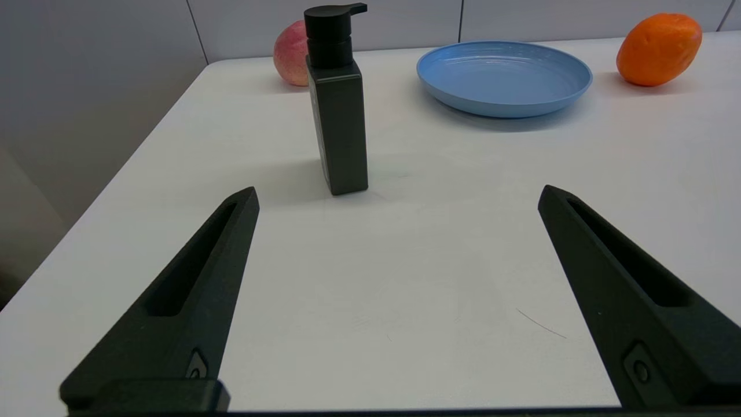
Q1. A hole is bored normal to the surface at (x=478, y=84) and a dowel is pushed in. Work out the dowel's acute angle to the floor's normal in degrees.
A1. 2 deg

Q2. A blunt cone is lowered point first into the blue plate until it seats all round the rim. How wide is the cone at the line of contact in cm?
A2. 18.8 centimeters

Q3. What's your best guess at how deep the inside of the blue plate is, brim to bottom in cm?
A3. 2.2 centimeters

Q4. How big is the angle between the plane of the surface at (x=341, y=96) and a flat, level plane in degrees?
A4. 89 deg

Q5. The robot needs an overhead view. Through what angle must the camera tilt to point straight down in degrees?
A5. 49 deg

